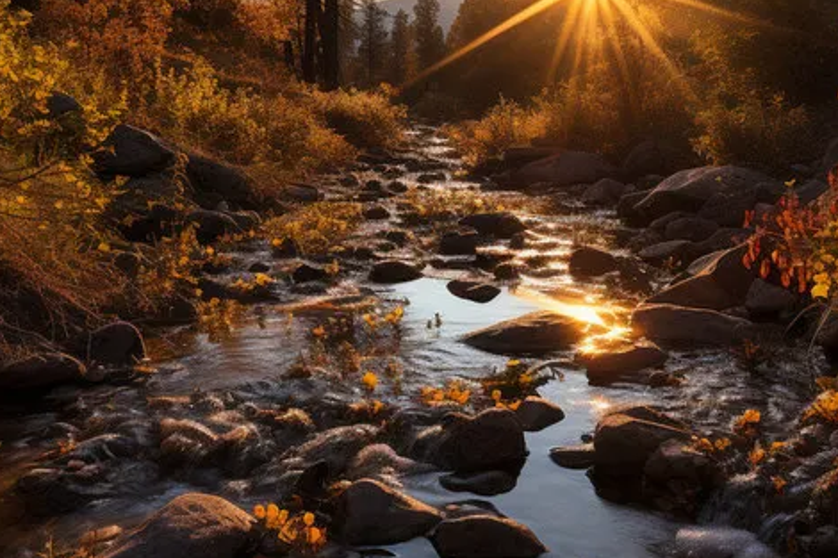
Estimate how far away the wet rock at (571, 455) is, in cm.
430.5
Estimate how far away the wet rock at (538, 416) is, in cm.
486.3
